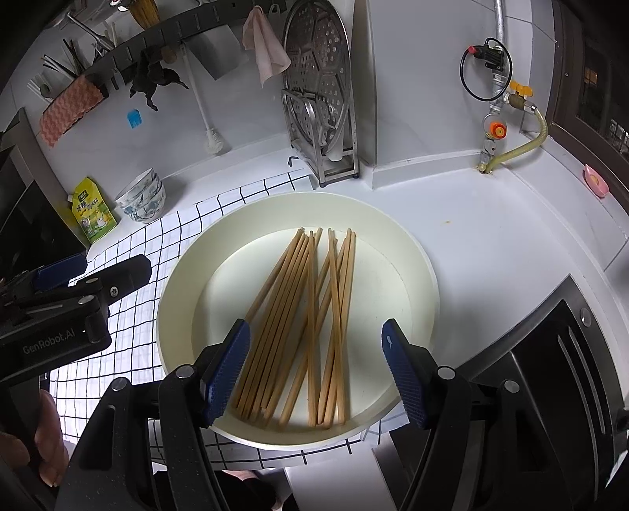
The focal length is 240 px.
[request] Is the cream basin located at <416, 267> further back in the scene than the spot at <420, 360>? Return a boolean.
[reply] true
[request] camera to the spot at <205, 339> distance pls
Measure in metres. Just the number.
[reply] 0.257
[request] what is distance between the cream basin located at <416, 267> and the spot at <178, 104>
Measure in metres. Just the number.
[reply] 0.574
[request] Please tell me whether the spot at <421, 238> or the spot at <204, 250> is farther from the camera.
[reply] spot at <421, 238>
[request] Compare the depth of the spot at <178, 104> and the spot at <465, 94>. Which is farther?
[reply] spot at <178, 104>
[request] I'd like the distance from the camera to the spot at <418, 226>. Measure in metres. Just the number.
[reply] 0.350
